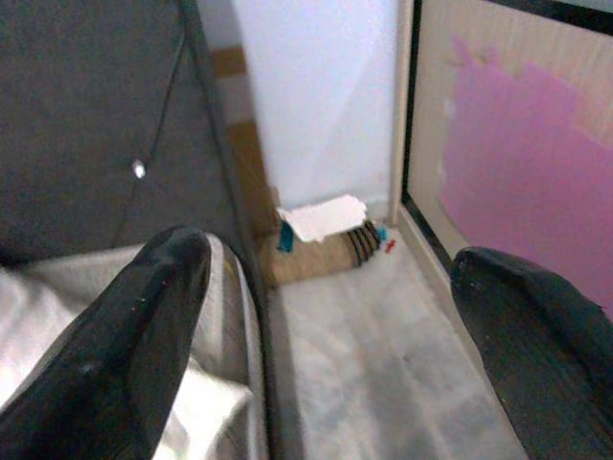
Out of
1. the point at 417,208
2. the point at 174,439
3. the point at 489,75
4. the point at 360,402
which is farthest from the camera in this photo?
the point at 417,208

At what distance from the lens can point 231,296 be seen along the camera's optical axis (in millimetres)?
627

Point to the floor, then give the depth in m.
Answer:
(373,383), 0.891 m

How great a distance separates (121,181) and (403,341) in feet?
2.368

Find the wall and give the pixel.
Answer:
[316,95]

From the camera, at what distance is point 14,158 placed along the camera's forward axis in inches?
21.91

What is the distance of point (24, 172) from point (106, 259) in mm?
185

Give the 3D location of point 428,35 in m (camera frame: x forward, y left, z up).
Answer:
(0.858, -0.270, 0.433)

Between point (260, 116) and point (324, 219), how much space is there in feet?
1.151

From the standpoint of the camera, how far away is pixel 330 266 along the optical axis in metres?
1.121

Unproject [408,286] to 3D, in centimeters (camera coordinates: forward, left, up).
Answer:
(108.6, -28.2, -15.2)

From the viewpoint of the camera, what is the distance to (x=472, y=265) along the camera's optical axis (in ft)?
0.299

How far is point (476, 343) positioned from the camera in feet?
0.308

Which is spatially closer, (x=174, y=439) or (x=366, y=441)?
(x=174, y=439)

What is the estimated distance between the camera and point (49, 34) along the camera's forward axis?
0.467 m

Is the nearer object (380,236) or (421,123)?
(421,123)

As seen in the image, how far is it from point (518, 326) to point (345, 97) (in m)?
1.036

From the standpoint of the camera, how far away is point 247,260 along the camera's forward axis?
2.528ft

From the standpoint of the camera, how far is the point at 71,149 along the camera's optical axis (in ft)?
1.840
